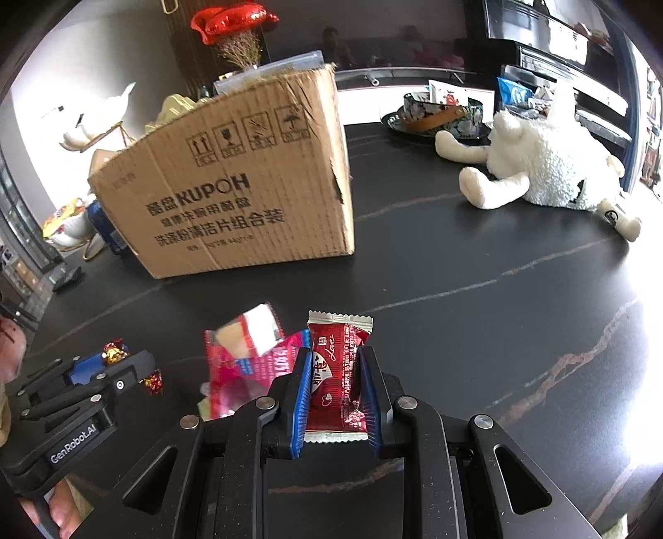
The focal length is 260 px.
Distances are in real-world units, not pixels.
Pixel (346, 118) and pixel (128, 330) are 1.32 metres apart.
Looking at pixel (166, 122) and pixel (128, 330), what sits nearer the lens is pixel (166, 122).
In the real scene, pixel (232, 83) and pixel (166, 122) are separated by 0.34 metres, point to point.
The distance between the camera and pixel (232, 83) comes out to 0.32 metres.
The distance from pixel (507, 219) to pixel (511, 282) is 0.09 metres.
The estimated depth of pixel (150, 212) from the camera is 0.17 metres.
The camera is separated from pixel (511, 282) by 0.18 metres.
